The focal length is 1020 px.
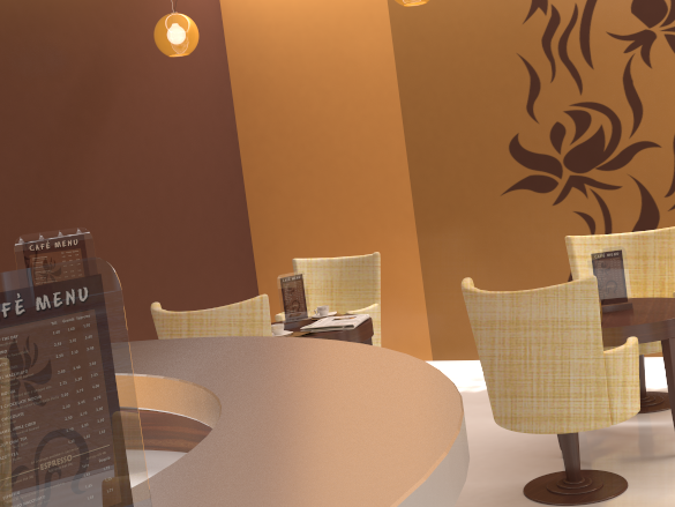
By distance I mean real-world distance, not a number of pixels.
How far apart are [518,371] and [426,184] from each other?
10.6ft

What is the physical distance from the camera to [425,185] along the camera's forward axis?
7495 mm

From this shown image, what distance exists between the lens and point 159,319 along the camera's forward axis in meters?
5.36

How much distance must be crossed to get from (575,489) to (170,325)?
216 centimetres

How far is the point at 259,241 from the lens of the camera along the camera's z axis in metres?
8.35

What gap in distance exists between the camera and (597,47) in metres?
6.69

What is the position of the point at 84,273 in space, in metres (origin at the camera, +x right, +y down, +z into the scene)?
(-0.33, 0.03, 1.36)

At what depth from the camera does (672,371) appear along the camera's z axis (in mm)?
4936

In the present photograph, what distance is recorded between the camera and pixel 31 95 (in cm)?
639

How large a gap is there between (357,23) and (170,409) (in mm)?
5317

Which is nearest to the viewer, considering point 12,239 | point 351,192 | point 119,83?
point 12,239

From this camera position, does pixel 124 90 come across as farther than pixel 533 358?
Yes

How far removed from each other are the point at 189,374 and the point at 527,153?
4.73m

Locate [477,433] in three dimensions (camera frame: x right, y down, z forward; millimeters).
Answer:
(802, 1030, 5888)

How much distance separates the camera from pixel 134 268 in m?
7.17

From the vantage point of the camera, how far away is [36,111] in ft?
21.1

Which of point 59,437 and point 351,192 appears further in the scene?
point 351,192

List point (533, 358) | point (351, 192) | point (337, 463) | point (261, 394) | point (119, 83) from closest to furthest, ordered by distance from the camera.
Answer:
point (337, 463)
point (261, 394)
point (533, 358)
point (119, 83)
point (351, 192)

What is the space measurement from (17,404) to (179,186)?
6450 mm

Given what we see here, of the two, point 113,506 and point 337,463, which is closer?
point 113,506

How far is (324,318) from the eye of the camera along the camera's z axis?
6.34 m

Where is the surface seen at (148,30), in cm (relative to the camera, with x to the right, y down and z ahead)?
(-138, -163, 747)

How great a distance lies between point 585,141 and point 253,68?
2.79 metres
